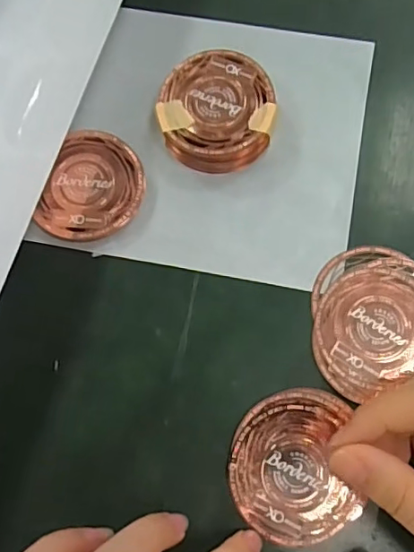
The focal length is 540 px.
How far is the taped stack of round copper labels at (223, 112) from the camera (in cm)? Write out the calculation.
Edge pixels: (216, 49), (216, 174)
Real span ≈ 6.7 cm
Apparent span = 174 - 49 = 125 px
Distance from the camera = focal length * real span / apparent span = 540 * 6.7 / 125 = 28.9 cm
